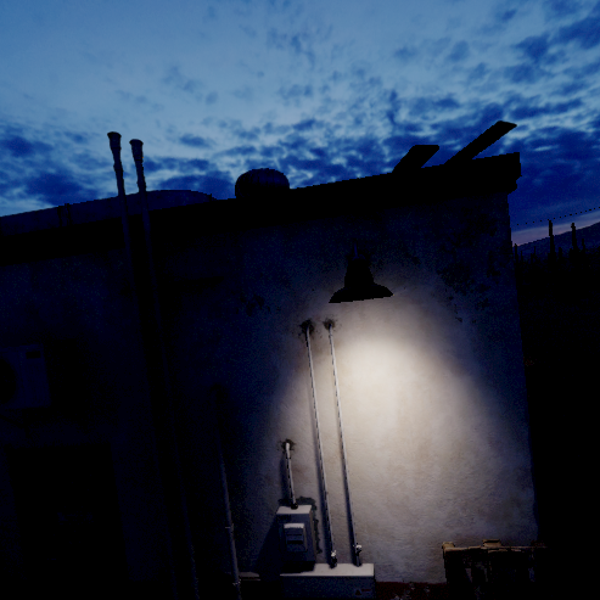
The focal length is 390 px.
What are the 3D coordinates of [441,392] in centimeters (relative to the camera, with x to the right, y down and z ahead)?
(116, 76, 315)

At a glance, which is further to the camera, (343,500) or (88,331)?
(88,331)

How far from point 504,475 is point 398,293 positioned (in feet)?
5.59

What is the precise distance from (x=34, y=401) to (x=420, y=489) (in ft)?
11.0

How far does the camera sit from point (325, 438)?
3.35 meters

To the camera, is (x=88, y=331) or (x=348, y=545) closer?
(x=348, y=545)

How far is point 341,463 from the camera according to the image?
3.33 meters

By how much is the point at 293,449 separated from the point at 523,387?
1.98m

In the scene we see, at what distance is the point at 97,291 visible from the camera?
371 cm

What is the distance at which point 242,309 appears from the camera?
3453 millimetres

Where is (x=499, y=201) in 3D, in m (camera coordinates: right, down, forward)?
(1.57, -0.77, 3.02)

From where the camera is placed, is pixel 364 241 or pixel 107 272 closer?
pixel 364 241

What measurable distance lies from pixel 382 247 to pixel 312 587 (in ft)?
9.63

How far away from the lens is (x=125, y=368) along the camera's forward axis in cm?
369

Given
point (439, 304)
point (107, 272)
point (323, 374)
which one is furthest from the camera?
point (107, 272)

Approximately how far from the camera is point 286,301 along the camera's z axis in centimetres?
337

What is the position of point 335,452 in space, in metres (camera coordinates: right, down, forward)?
(0.31, 1.32, 3.34)

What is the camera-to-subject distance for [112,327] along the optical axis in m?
3.70

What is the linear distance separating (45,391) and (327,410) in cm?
240

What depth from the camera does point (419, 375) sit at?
318 centimetres

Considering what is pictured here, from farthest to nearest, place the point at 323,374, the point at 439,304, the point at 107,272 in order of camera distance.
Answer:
the point at 107,272 → the point at 323,374 → the point at 439,304

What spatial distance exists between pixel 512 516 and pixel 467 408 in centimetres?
95

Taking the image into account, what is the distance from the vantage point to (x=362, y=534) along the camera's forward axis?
3320mm
